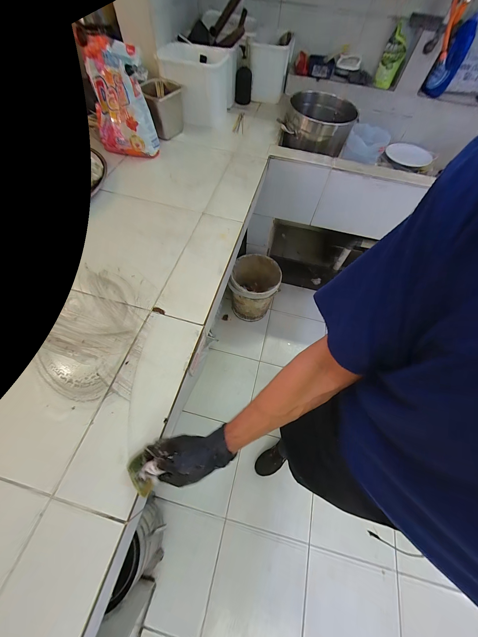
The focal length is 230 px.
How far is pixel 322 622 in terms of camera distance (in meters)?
1.058

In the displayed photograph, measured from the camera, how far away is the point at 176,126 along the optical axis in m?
1.030

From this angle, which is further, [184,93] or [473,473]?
[184,93]

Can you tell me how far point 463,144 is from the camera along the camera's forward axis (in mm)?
1374

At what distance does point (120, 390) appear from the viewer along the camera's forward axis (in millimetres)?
503

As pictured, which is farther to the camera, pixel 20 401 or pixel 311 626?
pixel 311 626

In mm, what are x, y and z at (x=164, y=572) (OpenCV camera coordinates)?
(-337, 1152, 1042)

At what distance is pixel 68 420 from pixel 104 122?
1029 mm

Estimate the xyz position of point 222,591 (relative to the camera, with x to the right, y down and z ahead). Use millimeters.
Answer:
(-77, 1261, 1061)

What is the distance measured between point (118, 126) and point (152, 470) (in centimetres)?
111.7

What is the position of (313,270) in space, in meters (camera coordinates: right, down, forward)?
(0.671, -0.429, 2.072)

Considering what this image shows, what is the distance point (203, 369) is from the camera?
4.681ft

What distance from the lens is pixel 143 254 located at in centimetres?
67.5

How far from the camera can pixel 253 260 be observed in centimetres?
148.5

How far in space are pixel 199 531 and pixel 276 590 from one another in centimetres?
44.9

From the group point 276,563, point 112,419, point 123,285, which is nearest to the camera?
point 112,419

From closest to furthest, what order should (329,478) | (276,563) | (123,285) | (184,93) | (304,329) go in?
(329,478) < (123,285) < (184,93) < (276,563) < (304,329)

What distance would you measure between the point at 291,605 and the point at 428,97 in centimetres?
262.5

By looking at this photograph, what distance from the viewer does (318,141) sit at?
3.551 feet

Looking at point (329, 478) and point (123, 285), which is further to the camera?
point (123, 285)

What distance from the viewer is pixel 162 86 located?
954 mm

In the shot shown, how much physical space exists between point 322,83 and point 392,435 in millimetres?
1639

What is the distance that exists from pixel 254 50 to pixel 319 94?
376mm
